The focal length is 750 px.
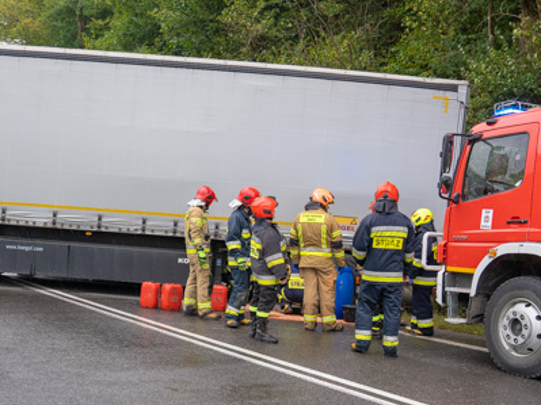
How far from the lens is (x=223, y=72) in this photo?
1293 centimetres

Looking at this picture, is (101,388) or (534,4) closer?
(101,388)

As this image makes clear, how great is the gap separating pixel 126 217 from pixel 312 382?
6781 mm

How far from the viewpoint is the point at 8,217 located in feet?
41.2

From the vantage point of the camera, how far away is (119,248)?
42.4 ft

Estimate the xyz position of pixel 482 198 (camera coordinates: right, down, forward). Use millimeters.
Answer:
(2272, -28, 8524)

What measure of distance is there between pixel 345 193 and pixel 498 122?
4497 mm

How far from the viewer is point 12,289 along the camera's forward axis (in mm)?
12572

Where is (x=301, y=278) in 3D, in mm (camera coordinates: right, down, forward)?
(475, 1200, 11863)

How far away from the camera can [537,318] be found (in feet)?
25.0

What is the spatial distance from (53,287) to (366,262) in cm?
697

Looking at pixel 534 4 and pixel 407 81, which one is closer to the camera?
pixel 407 81

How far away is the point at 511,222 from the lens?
26.6 feet

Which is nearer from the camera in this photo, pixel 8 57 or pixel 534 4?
pixel 8 57

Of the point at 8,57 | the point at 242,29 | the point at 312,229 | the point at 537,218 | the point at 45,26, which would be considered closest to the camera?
the point at 537,218

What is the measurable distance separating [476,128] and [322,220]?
96.1 inches

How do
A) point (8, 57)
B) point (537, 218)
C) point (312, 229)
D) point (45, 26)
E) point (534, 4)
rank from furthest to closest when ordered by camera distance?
point (45, 26) > point (534, 4) > point (8, 57) > point (312, 229) > point (537, 218)

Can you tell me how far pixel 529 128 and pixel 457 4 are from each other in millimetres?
10678

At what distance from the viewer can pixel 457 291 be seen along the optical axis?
28.6 ft

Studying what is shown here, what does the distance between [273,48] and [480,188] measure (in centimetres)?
1345

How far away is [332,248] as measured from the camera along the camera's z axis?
10.5 metres

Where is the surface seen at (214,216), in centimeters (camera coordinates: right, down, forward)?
(-94, 23, 1257)

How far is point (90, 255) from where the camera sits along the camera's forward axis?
12883mm
